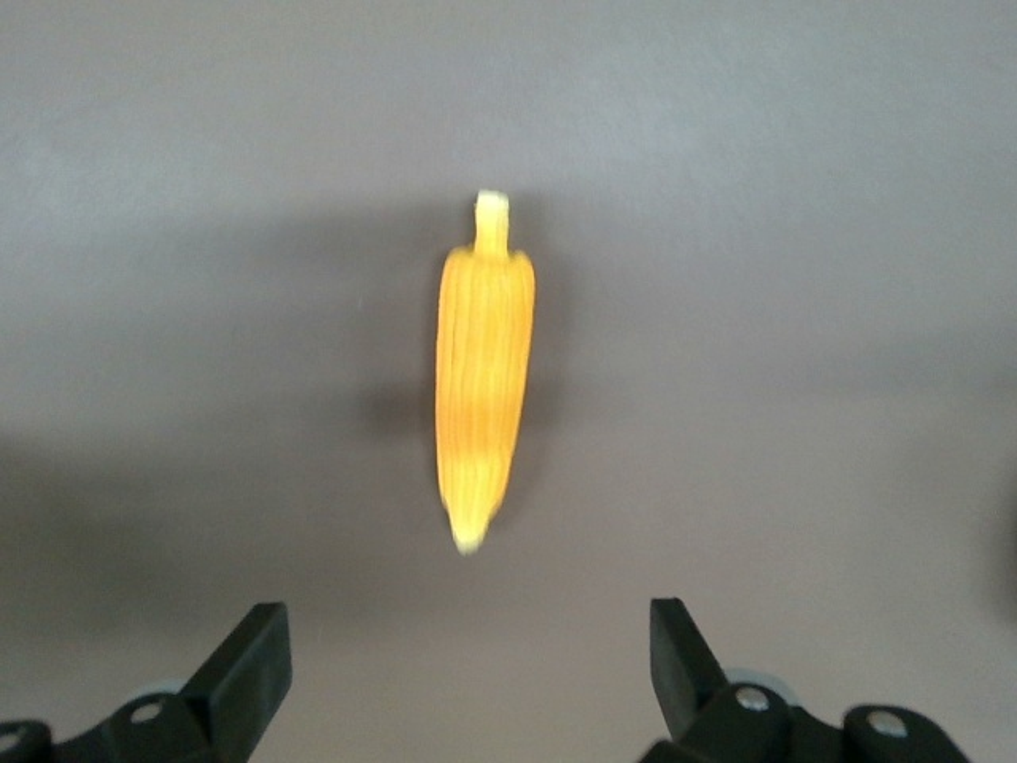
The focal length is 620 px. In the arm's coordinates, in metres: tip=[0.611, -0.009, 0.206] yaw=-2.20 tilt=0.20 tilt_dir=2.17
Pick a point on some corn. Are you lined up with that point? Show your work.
Corn: pixel (482, 374)
Going straight down, the gripper lands at: (511, 393)
Offset right in the image ~ -0.015 m
Offset up in the image ~ 0.012 m
Image right, in the arm's axes = (cos(yaw), sin(yaw)) = (cos(-2.20), sin(-2.20)) = (-0.589, -0.808)
Image up, in the arm's axes = (-sin(yaw), cos(yaw)) = (0.808, -0.589)
Move = offset right * image right + offset up * image up = -0.015 * (-0.589, -0.808) + 0.012 * (0.808, -0.589) = (0.019, 0.005) m
New position = tip + move = (0.611, -0.009) + (0.019, 0.005) = (0.630, -0.004) m
Length of the move = sqrt(0.019**2 + 0.005**2) = 0.01965 m
Lined up (within 0.02 m)? 0.01965 < 0.02, so yes
